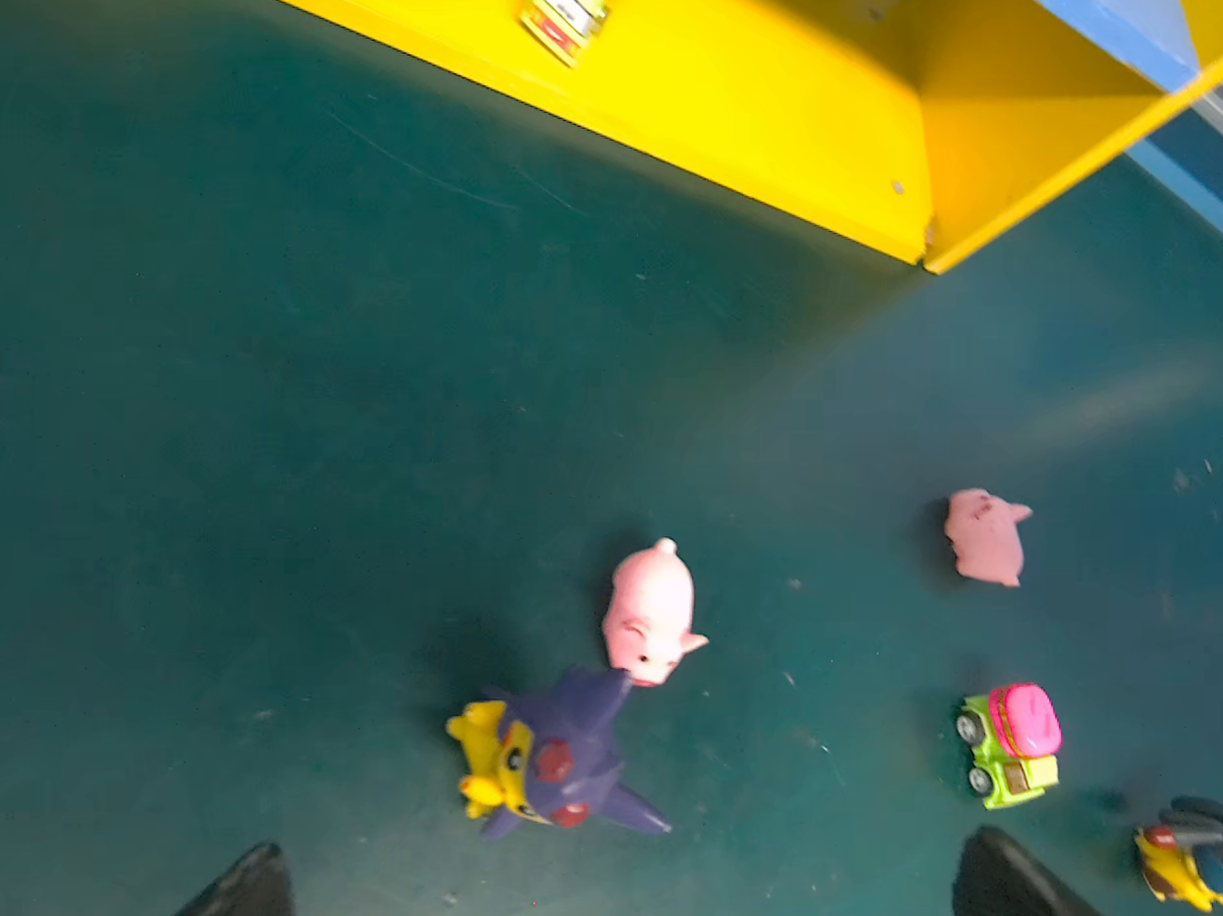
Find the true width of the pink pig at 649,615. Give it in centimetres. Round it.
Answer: 3 centimetres
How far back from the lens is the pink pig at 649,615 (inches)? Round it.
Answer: 9 inches
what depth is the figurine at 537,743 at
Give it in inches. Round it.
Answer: 7 inches
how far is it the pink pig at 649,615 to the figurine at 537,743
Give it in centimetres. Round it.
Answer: 7 centimetres
